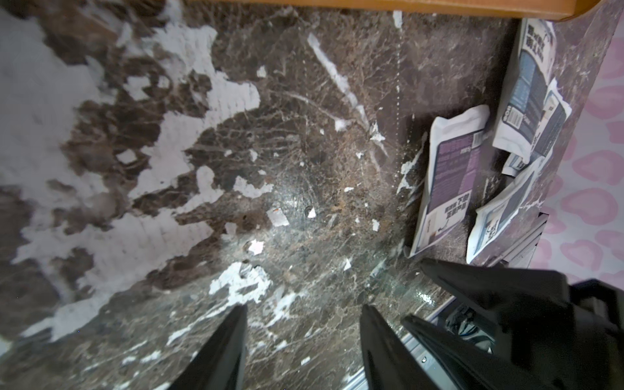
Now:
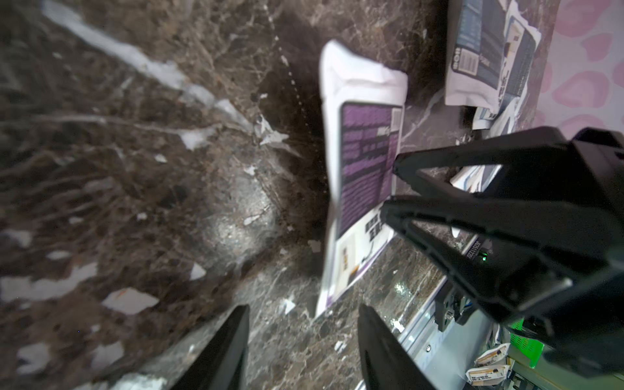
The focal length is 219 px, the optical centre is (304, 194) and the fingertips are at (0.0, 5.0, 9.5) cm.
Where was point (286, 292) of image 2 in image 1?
[349, 253]
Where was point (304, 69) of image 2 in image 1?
[406, 97]
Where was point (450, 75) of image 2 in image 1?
[500, 124]
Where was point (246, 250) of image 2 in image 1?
[339, 209]
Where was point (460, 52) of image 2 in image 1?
[510, 109]
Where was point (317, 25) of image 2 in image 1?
[421, 70]
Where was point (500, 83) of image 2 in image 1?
[533, 140]
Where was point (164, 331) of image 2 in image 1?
[283, 246]
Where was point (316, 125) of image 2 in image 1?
[402, 137]
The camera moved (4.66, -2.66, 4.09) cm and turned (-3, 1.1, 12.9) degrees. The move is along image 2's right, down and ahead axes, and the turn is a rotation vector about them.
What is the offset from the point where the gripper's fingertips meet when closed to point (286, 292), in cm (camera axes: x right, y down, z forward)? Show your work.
In image 1: (349, 253)
Lens distortion: small
With the camera's turn undone = (349, 253) rotated by (3, -1.1, -12.9) degrees = (355, 230)
Disparity in x = 355 - 286 = 69 px
Pixels from centre = 355 - 304 = 51 px
Depth = (focal length × move right - pixels from centre × move ahead) / disparity = (219 × 4.66 - 51 × 4.09) / 69 = (1020.54 - 208.59) / 69 = 811.95 / 69 = 11.8 cm
Right of the camera ≈ -1.0 cm
Down from the camera ≈ 5.0 cm
From the fingertips = (right, down, depth) - fingertips = (-1.0, 5.0, 11.8) - (0.0, 5.0, 9.5) = (-1.0, 0.0, 2.3) cm
If I closed now, would that point be between the fingertips? no
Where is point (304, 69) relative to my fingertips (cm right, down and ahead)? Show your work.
In image 1: (406, 97)
Lens distortion: small
With the camera's turn undone = (406, 97) rotated by (3, -1.1, -12.9) degrees = (378, 63)
Disparity in x = 378 - 304 = 74 px
Pixels from centre = 378 - 304 = 74 px
Depth = (focal length × move right - pixels from centre × move ahead) / disparity = (219 × 4.66 - 74 × 4.09) / 74 = (1020.54 - 302.66) / 74 = 717.88 / 74 = 9.7 cm
Right of the camera ≈ 0.0 cm
Down from the camera ≈ -5.2 cm
From the fingertips = (right, down, depth) - fingertips = (0.0, -5.2, 9.7) - (0.0, 5.0, 9.5) = (0.0, -10.2, 0.2) cm
If I closed now, would that point be between the fingertips? no
